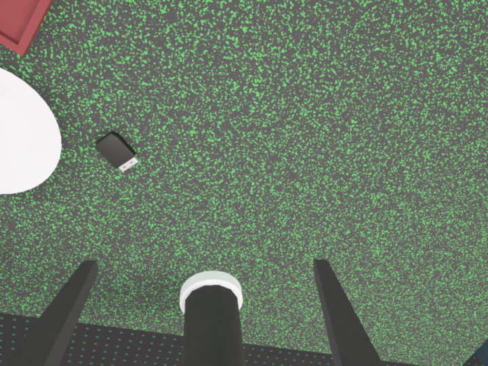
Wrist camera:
in-plane offset from the gripper's centerline to point x=95, y=43 (centimetres) ... left 12.9 and up 0.4
TCP advance needed to reach the plug (centimetres) ... 29.6
the plug sideways correction (centimetres) ... left 12.5
